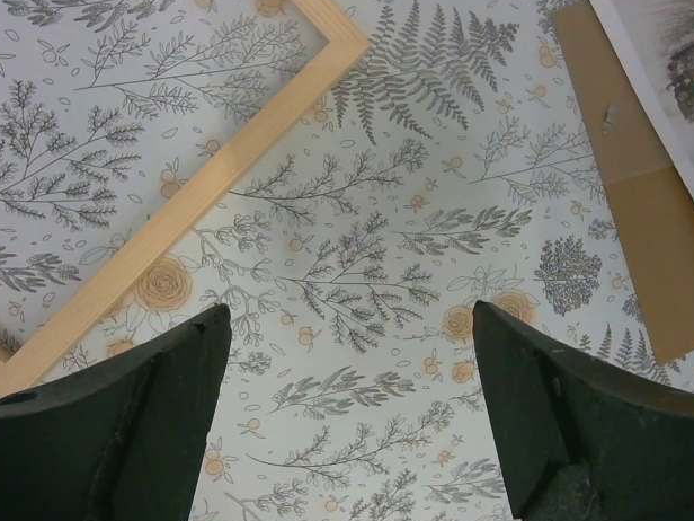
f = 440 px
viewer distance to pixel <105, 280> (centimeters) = 29
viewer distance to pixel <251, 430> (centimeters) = 33
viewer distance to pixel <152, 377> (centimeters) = 9
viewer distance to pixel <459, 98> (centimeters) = 33
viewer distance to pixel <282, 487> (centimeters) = 33
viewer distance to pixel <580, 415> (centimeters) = 8
